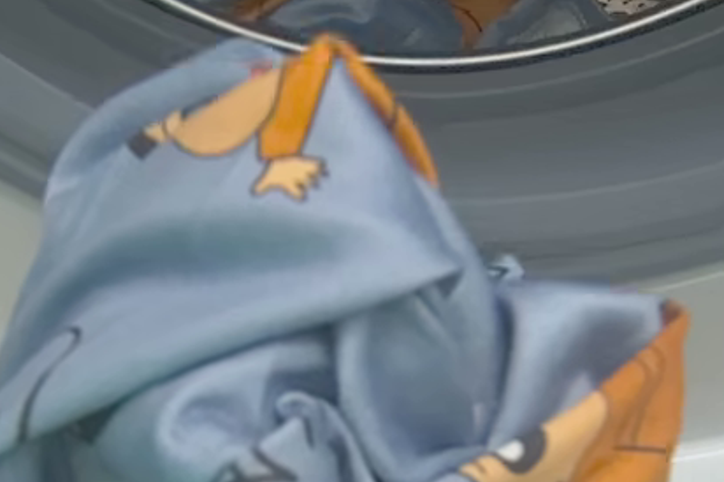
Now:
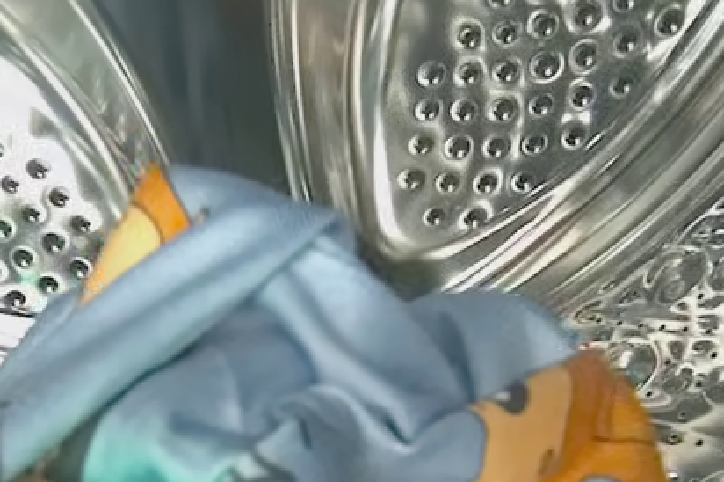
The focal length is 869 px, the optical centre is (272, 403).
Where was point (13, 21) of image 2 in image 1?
out of view
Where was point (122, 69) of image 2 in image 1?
out of view
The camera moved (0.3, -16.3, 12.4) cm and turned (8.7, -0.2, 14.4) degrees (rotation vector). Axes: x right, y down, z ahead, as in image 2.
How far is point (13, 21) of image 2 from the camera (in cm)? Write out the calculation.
In image 1: out of view, so can't triangulate
Depth ≈ 30.4 cm
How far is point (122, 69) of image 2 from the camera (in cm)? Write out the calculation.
In image 1: out of view, so can't triangulate
Depth ≈ 31.5 cm
